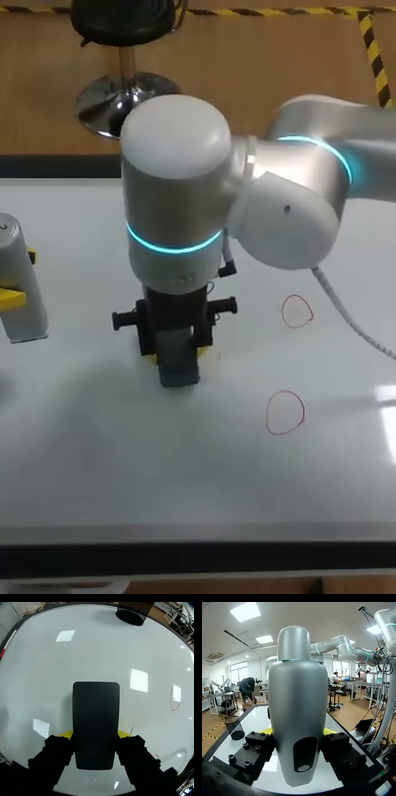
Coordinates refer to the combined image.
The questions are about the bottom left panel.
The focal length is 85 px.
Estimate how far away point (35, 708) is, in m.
0.160
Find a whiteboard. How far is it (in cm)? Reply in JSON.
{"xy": [80, 650], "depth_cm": 16.2}
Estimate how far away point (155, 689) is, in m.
0.152
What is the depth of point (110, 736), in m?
0.092
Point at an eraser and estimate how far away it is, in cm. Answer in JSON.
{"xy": [95, 723], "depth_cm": 9.2}
